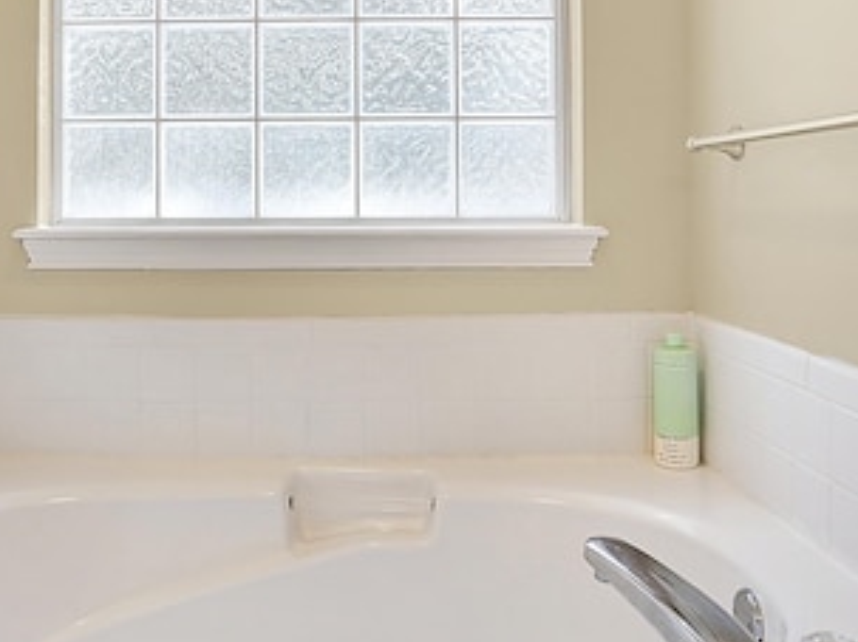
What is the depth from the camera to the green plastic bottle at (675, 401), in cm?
170.8
